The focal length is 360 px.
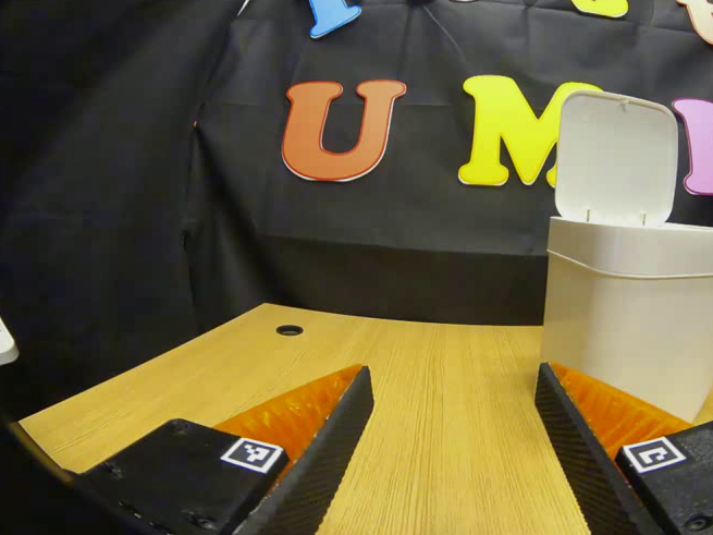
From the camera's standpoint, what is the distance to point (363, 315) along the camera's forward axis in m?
0.756

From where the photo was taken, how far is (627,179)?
1.035 feet

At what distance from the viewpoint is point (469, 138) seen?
66.0cm

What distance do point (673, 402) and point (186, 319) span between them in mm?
968

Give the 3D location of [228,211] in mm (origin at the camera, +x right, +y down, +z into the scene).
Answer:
(-322, -140, 808)

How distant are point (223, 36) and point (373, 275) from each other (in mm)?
862

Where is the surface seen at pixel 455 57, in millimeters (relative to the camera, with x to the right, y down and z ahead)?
(195, -546, 639)

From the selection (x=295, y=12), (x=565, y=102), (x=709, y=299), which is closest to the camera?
(x=709, y=299)

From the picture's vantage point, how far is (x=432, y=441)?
0.318 m

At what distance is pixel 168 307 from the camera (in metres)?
0.791

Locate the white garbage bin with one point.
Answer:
(647, 317)

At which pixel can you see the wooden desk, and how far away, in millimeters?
[445,393], 417 millimeters

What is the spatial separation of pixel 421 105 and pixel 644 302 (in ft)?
2.165

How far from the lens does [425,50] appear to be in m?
0.662

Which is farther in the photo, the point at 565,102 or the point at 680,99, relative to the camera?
the point at 680,99

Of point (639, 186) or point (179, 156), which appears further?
point (179, 156)

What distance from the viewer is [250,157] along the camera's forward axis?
30.17 inches

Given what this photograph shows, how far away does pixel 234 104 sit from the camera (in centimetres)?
75.9
